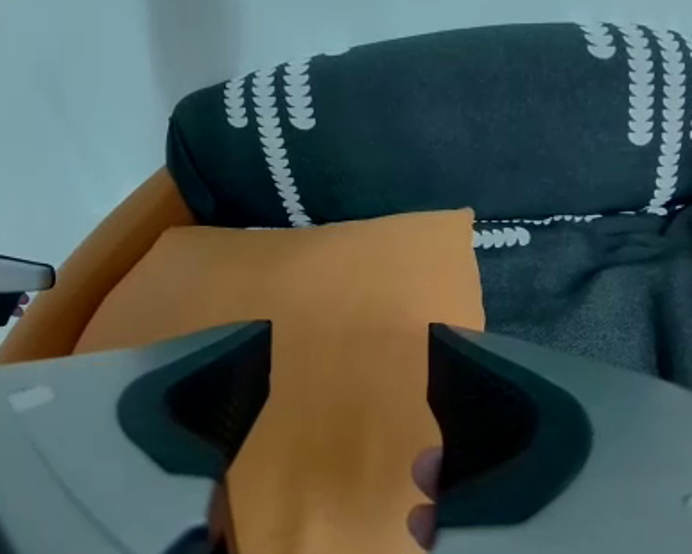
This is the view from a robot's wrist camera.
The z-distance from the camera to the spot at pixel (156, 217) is 462 mm.
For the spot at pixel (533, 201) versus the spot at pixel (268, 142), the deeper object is the spot at pixel (268, 142).
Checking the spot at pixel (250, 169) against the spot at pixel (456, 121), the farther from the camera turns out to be the spot at pixel (250, 169).
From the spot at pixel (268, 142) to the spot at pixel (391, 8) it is 296 mm.
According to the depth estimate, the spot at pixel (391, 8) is 257 mm from the camera.
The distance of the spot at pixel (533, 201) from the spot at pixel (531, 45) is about 229 mm.
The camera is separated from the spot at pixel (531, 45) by 224 mm.
